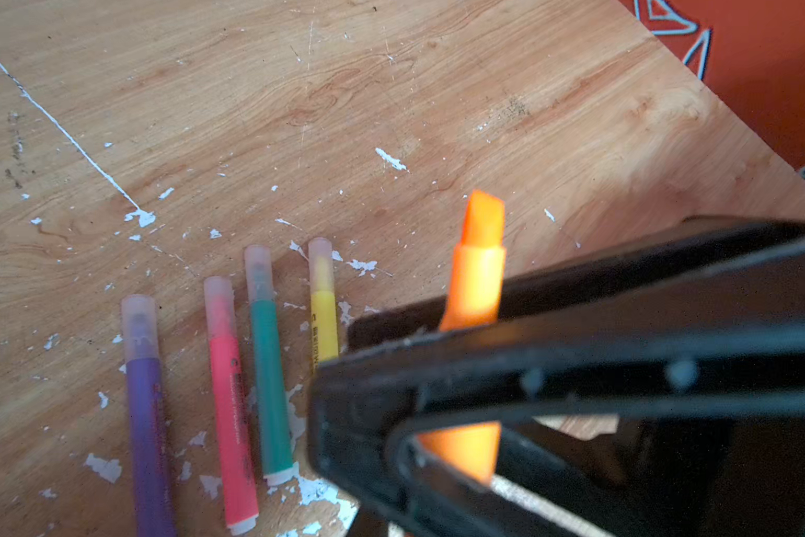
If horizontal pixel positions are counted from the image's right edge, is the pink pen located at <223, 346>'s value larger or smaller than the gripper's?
larger

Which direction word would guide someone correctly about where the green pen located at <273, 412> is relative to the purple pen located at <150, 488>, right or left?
right

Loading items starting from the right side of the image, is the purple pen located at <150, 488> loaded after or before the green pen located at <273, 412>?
after

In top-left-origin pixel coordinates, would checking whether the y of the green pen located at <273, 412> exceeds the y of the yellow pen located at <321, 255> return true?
yes

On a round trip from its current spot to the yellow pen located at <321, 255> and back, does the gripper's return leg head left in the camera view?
no

